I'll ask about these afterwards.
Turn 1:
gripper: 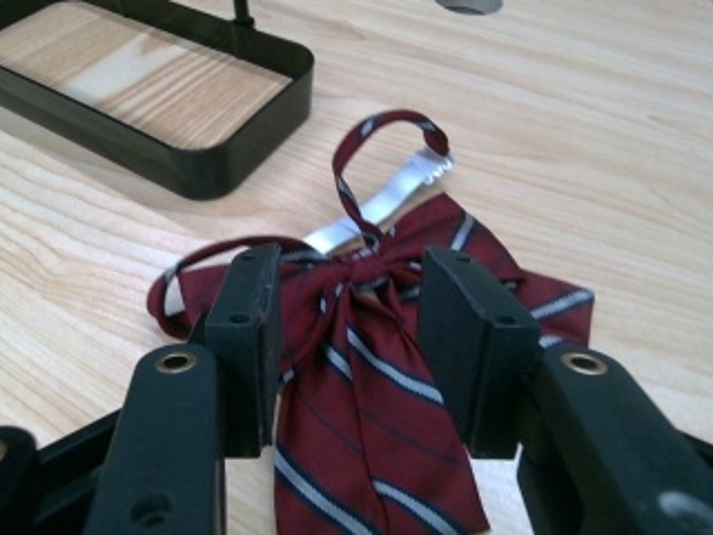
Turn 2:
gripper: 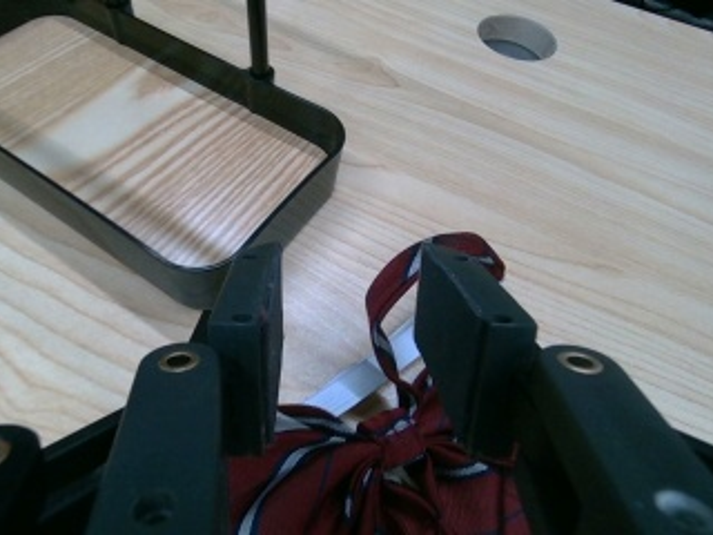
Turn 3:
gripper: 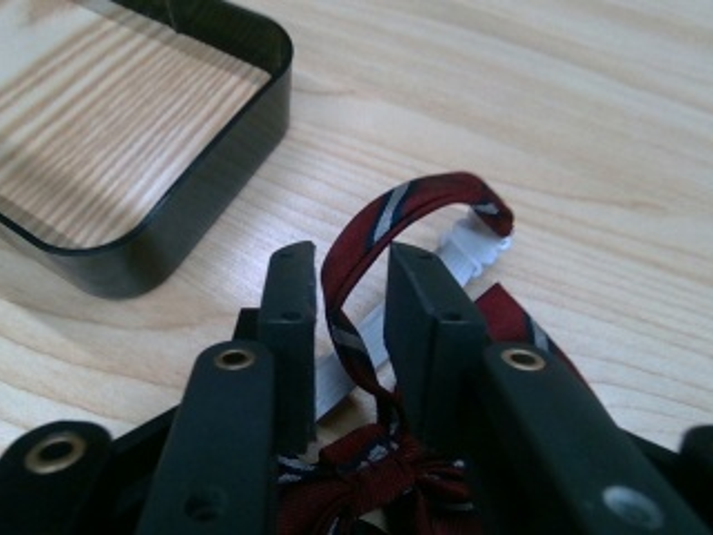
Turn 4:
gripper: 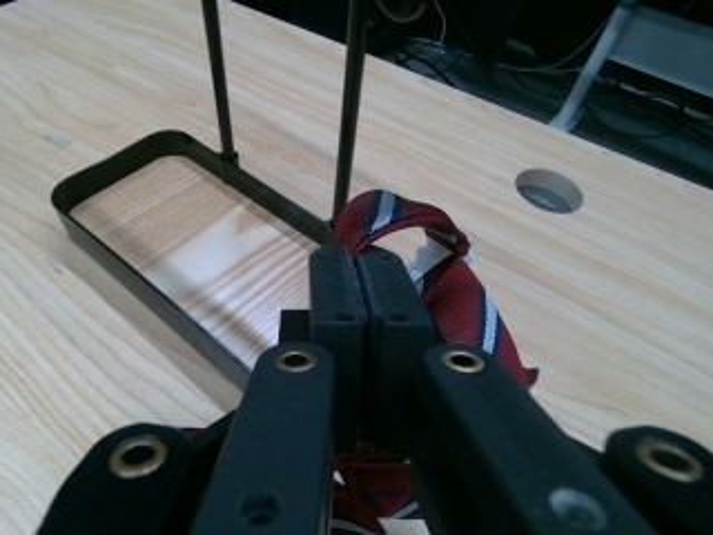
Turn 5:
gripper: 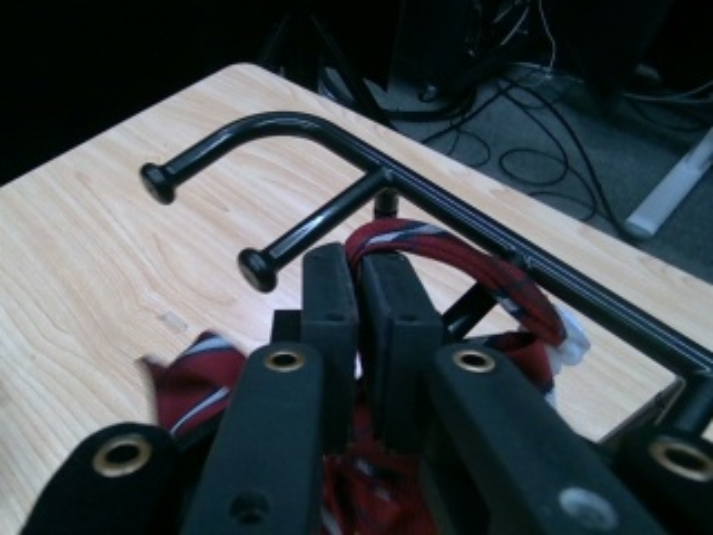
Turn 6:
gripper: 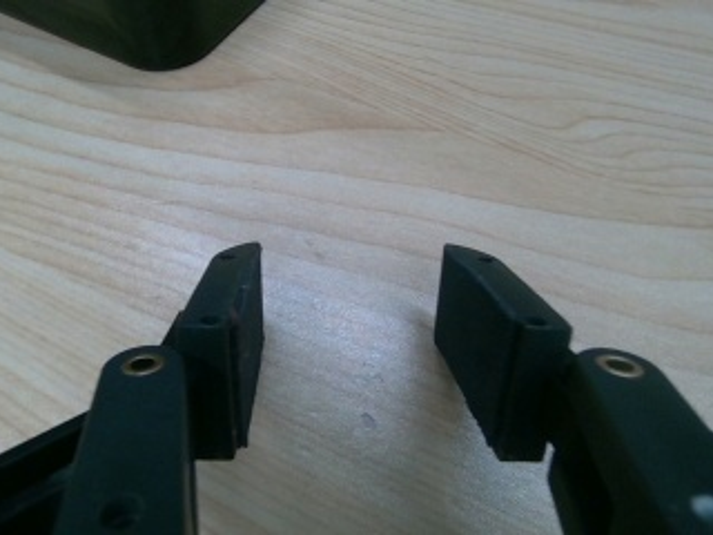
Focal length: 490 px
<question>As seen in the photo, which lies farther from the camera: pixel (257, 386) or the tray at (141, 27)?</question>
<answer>The tray at (141, 27)</answer>
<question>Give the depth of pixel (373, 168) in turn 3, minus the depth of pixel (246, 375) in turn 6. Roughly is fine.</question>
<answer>0.09 metres</answer>
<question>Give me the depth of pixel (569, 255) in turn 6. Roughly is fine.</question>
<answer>0.13 metres</answer>
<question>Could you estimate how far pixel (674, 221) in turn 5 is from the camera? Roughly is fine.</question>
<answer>1.33 metres</answer>
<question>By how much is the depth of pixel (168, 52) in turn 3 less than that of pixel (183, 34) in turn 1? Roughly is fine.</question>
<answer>0.11 metres</answer>
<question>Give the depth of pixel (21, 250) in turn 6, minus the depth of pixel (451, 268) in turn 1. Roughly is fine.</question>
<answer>0.02 metres</answer>
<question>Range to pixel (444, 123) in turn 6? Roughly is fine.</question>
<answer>0.15 metres</answer>
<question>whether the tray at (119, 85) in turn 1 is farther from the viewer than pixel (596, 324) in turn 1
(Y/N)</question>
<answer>Y</answer>
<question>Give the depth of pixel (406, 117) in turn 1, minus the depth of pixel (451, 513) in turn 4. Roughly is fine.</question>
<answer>0.13 metres</answer>
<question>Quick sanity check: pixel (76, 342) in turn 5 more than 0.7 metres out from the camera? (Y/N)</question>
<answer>N</answer>
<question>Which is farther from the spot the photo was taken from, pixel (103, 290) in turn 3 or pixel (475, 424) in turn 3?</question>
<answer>Pixel (103, 290) in turn 3</answer>
